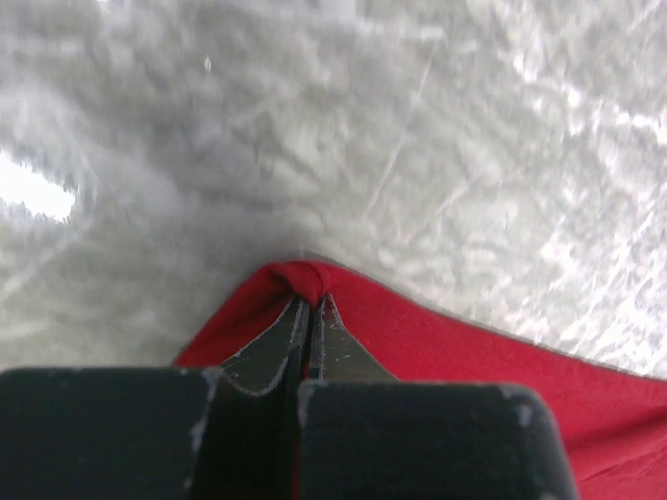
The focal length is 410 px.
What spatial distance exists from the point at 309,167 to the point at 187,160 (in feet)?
0.126

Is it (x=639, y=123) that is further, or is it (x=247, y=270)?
(x=639, y=123)

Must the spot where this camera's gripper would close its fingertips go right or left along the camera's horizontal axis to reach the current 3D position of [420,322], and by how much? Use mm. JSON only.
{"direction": "right", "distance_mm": 46}

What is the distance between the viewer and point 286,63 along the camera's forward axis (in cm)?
11.9

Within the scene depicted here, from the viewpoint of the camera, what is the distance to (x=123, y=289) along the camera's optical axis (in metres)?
0.128

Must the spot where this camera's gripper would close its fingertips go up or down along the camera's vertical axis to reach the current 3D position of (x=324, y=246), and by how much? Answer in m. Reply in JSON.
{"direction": "up", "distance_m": 0.020}

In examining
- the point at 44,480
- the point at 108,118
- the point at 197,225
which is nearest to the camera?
the point at 44,480

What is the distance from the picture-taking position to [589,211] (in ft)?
0.660

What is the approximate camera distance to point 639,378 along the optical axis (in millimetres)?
304

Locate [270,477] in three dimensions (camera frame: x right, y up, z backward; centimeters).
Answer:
(-1.0, -3.7, -6.6)

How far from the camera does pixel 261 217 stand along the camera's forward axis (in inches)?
5.35

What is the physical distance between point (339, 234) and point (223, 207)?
4.3cm

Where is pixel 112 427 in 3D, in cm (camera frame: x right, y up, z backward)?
(-1.7, -1.3, -3.1)

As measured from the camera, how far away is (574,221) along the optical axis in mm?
200

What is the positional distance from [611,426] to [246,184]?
0.336m

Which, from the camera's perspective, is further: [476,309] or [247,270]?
[476,309]

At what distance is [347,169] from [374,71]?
0.032 metres

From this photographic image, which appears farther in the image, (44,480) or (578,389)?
(578,389)

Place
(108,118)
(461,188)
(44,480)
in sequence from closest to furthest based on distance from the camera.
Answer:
(44,480) < (108,118) < (461,188)

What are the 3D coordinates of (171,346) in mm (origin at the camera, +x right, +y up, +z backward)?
(-56, -33, -143)

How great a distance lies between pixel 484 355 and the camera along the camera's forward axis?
213 millimetres

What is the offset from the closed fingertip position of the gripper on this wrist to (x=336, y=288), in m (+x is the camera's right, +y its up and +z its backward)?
(0.007, 0.004, -0.009)

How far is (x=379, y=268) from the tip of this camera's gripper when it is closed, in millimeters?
31

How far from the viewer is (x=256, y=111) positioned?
0.398 ft

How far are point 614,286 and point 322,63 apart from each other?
221 millimetres

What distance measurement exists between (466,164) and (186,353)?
0.127 m

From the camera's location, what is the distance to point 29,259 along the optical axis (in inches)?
4.50
